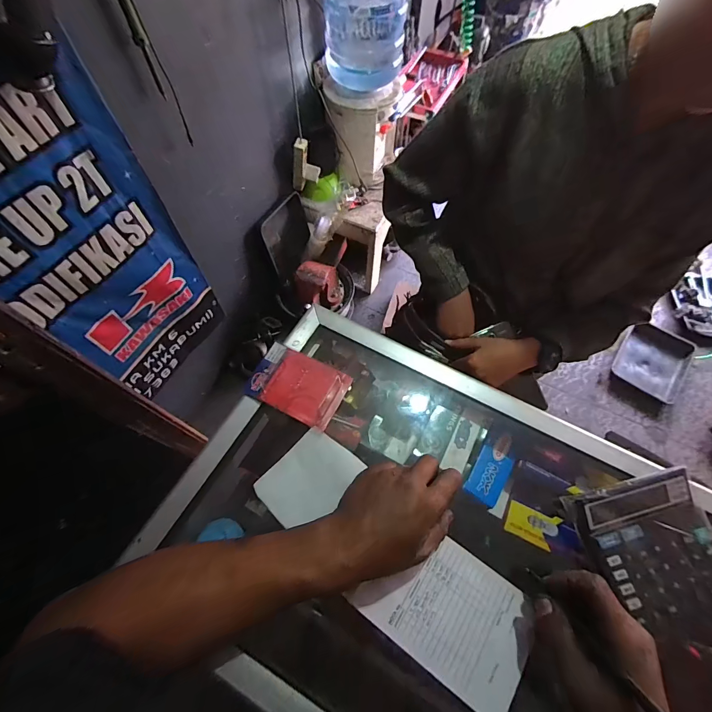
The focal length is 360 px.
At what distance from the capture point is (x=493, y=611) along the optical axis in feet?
1.117

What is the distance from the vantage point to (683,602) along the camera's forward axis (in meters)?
0.335

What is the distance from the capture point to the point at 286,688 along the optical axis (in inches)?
12.20

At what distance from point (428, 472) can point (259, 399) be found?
215 mm

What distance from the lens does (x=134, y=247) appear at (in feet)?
2.899

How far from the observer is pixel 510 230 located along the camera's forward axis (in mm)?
529

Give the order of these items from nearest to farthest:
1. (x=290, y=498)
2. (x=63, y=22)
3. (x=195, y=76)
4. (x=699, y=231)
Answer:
(x=290, y=498) < (x=699, y=231) < (x=63, y=22) < (x=195, y=76)

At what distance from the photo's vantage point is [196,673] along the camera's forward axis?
307 mm

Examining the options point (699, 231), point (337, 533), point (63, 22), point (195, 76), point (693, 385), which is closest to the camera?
point (337, 533)

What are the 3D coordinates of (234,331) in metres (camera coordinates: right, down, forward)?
(-0.490, -0.100, 1.430)

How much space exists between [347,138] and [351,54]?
0.806 feet

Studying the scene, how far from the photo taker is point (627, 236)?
1.601ft

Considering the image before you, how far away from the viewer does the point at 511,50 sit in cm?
43.4

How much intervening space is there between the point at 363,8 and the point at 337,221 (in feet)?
1.990

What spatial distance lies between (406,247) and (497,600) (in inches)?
20.19

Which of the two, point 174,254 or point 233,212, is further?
point 233,212

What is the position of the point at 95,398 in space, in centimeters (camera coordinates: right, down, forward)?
(-50.0, 8.1, 68.2)

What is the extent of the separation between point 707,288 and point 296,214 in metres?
1.937

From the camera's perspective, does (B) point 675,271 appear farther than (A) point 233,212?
No

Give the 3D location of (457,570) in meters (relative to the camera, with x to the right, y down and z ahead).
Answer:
(0.102, 0.215, 0.356)

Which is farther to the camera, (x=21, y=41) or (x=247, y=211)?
(x=247, y=211)

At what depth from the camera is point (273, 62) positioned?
1.064m

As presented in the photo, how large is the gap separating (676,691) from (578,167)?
0.908 m
